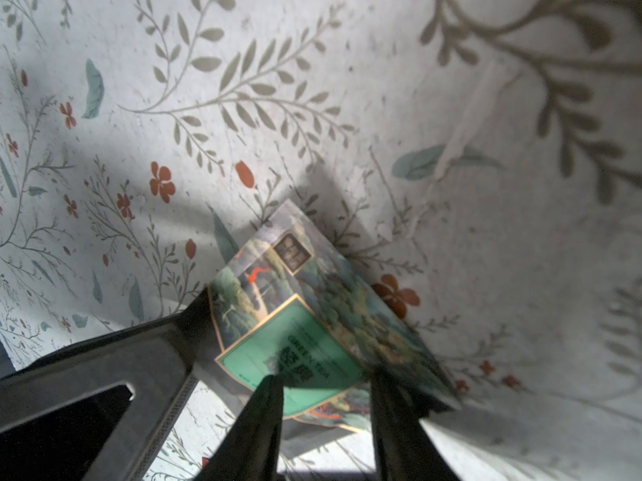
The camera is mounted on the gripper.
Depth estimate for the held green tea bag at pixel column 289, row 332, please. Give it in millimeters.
91 millimeters.

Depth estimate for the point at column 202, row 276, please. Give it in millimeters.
127 millimeters.

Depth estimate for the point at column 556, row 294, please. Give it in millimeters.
62 millimeters.

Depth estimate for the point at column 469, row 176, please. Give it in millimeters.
63 millimeters.

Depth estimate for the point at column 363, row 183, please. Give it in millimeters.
76 millimeters.

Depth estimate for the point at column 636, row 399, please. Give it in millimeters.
61 millimeters.

